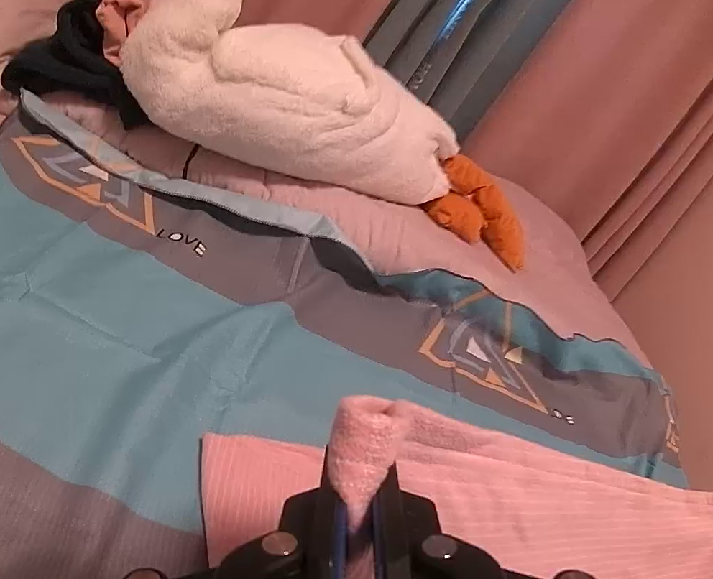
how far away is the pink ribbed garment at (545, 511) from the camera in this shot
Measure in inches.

7.2

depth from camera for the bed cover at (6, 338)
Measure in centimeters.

26.2

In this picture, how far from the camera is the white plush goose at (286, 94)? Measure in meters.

0.489

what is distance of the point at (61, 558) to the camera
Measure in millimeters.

177

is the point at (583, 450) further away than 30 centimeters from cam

yep

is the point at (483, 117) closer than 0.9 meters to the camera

nope

